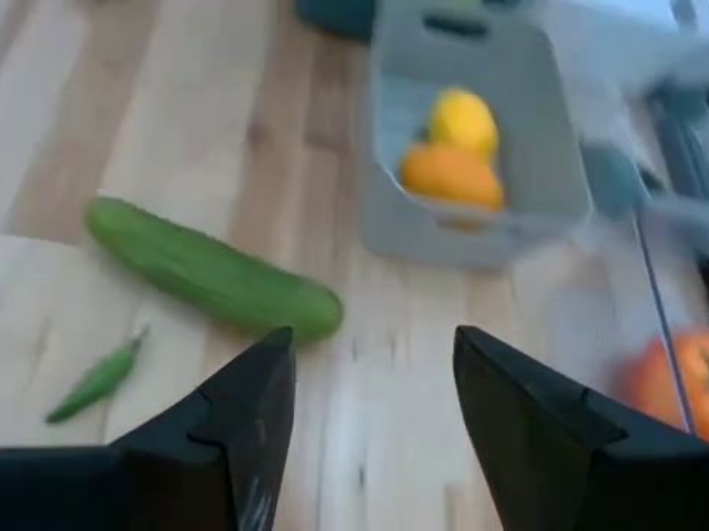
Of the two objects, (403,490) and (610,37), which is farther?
(610,37)

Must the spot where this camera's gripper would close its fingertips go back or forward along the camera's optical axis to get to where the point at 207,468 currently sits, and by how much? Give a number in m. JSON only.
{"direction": "back", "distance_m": 0.058}

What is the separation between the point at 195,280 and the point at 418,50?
276 mm

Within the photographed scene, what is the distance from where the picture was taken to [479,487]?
29.7cm

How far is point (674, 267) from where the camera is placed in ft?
1.401

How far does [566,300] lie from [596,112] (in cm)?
22.8

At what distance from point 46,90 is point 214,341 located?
222 mm

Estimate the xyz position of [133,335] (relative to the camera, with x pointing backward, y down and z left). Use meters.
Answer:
(-0.277, 0.041, 0.130)

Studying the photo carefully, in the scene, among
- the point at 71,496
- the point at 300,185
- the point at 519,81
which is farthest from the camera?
the point at 519,81

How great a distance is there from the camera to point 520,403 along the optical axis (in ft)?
0.252

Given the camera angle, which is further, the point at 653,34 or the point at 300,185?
the point at 653,34

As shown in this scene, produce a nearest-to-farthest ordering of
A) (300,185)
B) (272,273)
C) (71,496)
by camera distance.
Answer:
(71,496), (272,273), (300,185)

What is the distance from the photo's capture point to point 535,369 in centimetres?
8.4

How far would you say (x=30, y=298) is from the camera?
268 millimetres

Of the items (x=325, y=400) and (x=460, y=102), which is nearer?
(x=325, y=400)

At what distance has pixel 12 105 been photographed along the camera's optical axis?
1.041 ft

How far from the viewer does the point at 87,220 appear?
0.891 ft

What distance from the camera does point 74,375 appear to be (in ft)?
0.847

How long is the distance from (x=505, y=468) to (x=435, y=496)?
231 millimetres

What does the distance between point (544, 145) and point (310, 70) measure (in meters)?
0.200

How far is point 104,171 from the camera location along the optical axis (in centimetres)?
31.6

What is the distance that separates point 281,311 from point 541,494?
0.686 ft

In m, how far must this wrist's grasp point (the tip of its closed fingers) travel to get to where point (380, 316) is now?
0.220

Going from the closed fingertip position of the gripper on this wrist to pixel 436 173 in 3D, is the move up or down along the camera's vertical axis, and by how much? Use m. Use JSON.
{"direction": "up", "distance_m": 0.081}

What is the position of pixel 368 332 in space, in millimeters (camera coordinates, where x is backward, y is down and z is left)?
(-321, 44, -9)

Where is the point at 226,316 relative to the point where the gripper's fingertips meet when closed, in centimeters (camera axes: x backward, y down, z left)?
(-16.3, 1.0, 7.8)

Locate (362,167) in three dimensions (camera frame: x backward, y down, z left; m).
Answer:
(-0.379, -0.077, -0.006)
